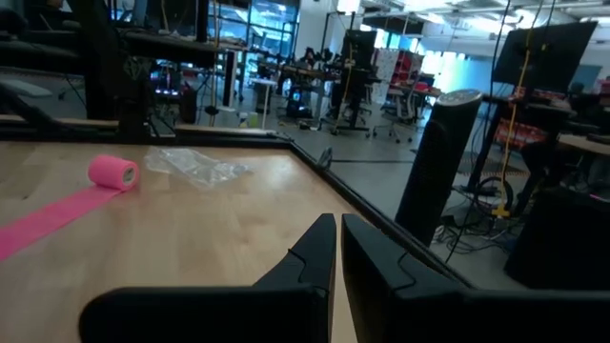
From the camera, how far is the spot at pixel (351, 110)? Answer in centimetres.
Approx. 509.6 centimetres

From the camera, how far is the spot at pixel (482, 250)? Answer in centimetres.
Approx. 210.1 centimetres

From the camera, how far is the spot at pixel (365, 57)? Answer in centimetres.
Approx. 462.4 centimetres

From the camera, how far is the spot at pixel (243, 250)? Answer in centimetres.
Approx. 38.5 centimetres

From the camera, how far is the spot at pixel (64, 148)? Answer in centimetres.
Approx. 57.3 centimetres

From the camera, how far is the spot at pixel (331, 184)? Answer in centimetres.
Approx. 64.2 centimetres

